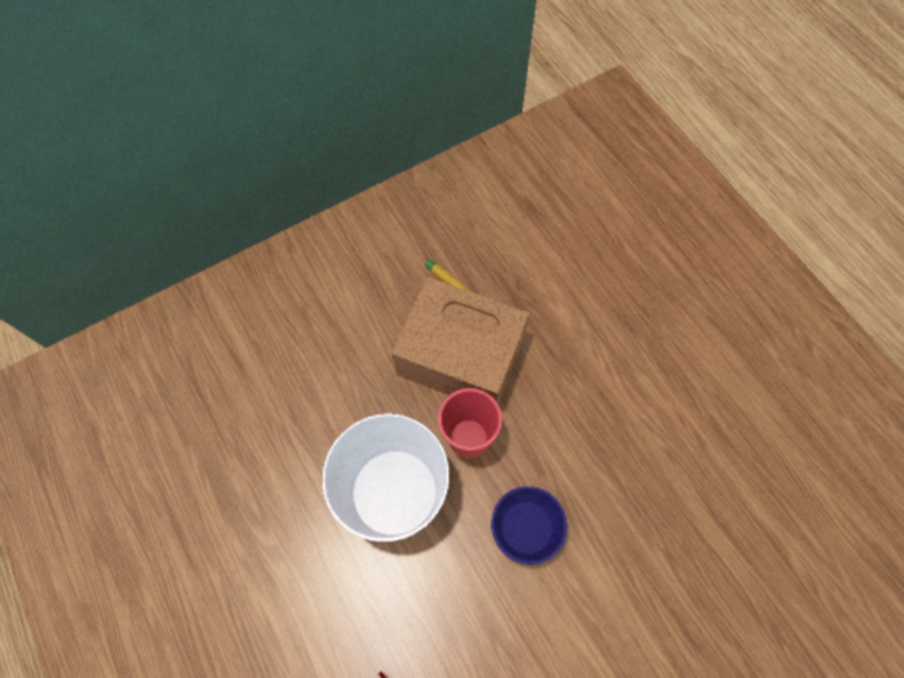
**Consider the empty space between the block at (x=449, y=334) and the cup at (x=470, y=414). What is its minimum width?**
approximately 0.3 inches

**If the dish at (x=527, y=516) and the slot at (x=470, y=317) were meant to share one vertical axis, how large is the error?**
approximately 9.1 inches

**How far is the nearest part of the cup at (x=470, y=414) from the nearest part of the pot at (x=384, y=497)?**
approximately 0.4 inches

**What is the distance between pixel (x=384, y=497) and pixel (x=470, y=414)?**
approximately 5.3 inches

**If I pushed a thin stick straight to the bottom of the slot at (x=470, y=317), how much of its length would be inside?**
approximately 0.3 inches

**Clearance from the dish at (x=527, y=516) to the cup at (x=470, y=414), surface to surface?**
approximately 2.0 inches

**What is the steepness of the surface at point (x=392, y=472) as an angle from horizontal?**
approximately 0°

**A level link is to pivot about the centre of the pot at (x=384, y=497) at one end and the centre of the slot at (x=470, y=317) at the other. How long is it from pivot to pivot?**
approximately 8.0 inches

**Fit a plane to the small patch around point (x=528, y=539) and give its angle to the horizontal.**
approximately 0°

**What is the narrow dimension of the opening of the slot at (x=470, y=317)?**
approximately 1.1 inches

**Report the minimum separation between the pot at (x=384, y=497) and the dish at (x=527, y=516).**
approximately 2.3 inches

